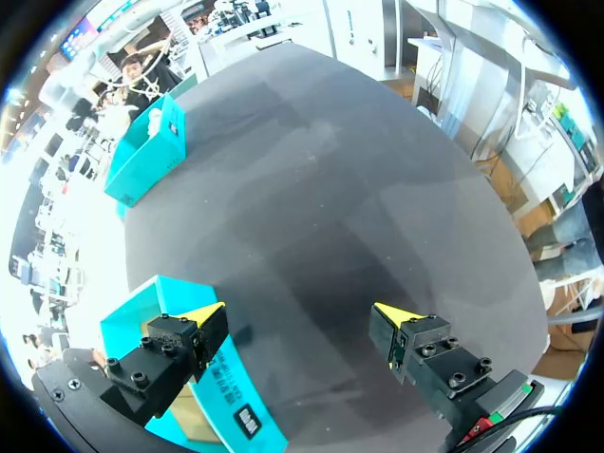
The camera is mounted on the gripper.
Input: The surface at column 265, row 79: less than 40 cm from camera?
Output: No
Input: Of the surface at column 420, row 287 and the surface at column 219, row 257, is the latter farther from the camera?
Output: Yes
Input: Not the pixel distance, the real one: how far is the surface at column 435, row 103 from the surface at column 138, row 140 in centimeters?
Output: 160 cm
